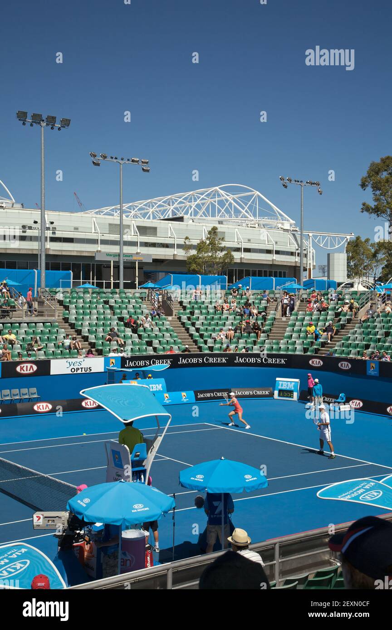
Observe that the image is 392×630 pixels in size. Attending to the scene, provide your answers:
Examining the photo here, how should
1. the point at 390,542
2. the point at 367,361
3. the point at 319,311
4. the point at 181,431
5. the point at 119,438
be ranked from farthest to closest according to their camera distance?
the point at 319,311, the point at 367,361, the point at 181,431, the point at 119,438, the point at 390,542

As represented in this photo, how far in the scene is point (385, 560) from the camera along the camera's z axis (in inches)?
93.7

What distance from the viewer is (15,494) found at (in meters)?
15.0

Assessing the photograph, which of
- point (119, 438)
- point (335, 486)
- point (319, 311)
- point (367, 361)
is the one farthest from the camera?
point (319, 311)

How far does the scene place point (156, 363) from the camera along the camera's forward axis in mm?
31062

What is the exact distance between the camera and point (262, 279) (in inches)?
2355

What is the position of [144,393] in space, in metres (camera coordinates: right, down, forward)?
(-1.22, 1.87, 14.23)

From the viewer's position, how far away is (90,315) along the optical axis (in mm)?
34219

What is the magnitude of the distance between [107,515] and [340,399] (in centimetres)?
2114

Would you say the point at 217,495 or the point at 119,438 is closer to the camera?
the point at 217,495

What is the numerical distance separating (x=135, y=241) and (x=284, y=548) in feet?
233

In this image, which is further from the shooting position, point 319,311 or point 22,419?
point 319,311

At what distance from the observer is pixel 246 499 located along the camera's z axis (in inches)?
590

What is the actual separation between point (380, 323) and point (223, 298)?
1145 cm

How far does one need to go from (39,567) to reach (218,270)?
216ft

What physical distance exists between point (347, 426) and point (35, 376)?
14296 millimetres

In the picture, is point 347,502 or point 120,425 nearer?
point 347,502

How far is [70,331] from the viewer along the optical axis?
32.9m

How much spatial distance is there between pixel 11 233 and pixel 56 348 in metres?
41.4

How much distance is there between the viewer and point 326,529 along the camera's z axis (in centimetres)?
741

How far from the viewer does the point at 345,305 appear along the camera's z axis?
35219mm

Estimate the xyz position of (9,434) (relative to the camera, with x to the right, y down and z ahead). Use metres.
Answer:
(-7.07, 4.56, 22.80)

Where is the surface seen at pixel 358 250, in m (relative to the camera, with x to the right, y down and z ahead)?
(20.90, -8.33, 77.38)
